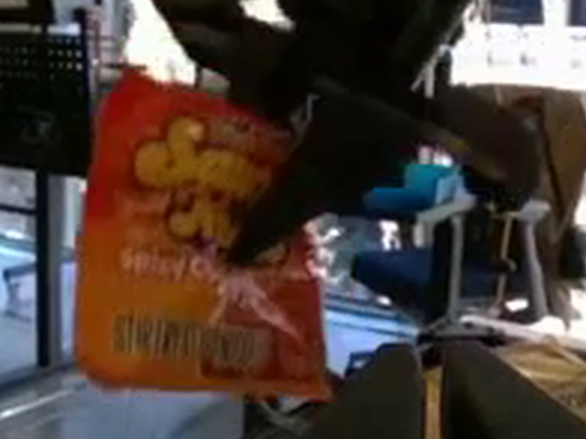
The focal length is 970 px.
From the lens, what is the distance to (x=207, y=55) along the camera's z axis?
1.394 ft

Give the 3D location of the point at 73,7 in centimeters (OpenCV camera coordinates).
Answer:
(-56.8, -55.2, 253.3)

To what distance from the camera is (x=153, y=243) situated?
1.189 feet

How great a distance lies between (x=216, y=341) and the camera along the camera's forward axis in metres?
0.370

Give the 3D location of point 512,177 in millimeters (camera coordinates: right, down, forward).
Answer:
(86, -16, 373)

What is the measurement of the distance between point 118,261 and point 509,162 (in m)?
0.152

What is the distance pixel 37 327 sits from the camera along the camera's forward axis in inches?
137.65

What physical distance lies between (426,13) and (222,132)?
93 mm

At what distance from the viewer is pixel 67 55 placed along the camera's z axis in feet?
8.343

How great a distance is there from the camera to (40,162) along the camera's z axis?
2.683 m

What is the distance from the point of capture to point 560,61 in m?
3.586

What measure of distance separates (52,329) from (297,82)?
3.188 meters

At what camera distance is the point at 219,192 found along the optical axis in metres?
0.373

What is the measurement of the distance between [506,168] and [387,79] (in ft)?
0.192

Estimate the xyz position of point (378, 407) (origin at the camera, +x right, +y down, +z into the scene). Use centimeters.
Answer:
(0.8, 1.7, 8.7)

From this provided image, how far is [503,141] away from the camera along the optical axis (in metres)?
0.369

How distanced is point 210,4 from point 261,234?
0.108 metres

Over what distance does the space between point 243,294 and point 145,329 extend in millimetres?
42
